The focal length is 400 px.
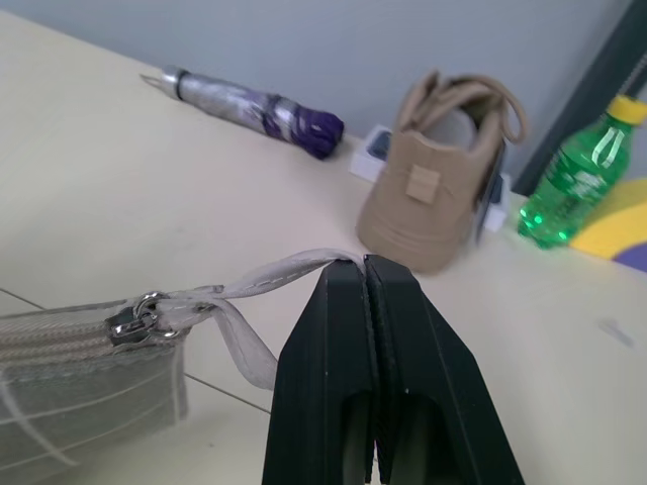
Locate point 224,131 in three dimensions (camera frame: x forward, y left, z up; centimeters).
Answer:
(48.6, 11.3, 13.5)

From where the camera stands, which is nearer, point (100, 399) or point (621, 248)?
point (100, 399)

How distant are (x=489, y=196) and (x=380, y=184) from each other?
9.8cm

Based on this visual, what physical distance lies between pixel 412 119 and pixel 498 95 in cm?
6.4

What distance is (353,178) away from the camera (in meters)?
0.465

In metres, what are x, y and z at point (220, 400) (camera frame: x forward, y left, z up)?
(0.239, 0.058, -0.095)

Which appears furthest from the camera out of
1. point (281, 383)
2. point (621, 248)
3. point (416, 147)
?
point (621, 248)

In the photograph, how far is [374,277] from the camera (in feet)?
0.271

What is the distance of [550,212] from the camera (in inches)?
16.11

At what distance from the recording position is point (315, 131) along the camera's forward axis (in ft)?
1.511

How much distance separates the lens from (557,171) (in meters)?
0.392

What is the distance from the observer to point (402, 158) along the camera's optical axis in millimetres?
307

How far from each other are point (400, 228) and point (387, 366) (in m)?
0.277

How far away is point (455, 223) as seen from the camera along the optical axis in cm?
32.9

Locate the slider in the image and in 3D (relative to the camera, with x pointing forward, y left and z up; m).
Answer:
[128, 320], at (0.119, 0.057, -0.023)

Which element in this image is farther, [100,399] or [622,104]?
[622,104]

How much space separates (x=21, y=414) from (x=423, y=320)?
15.2 cm

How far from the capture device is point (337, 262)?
0.091 meters
